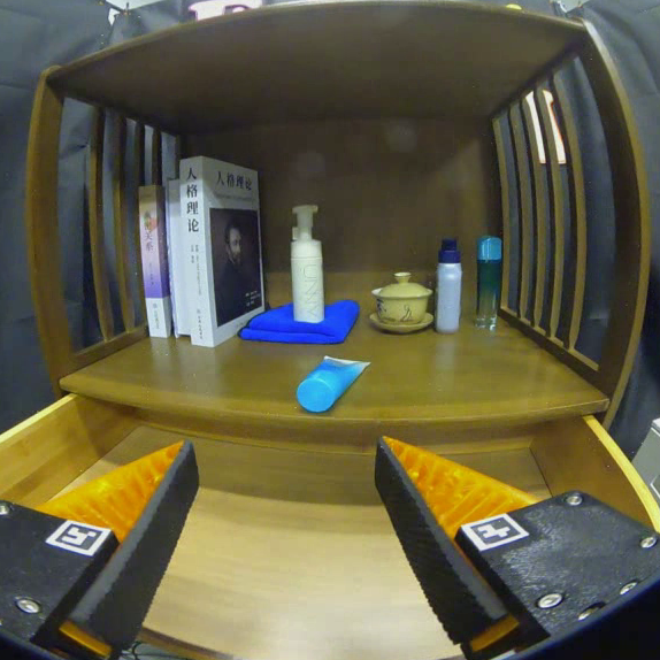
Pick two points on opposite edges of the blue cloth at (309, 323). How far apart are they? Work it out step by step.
Actual size ~ 15.5 cm
Edges: (241, 328), (356, 320)
Size in the image = sqrt((356 - 241)**2 + (328 - 320)**2) = 115 px
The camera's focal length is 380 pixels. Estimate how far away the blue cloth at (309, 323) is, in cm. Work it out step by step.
Distance = focal length * actual size / size in the image = 380 * 15.5 / 115 = 51.2 cm
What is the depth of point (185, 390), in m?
0.33
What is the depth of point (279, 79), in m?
0.38
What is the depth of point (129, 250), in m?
0.48
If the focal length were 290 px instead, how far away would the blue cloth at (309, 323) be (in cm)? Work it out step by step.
Distance = focal length * actual size / size in the image = 290 * 15.5 / 115 = 39.1 cm
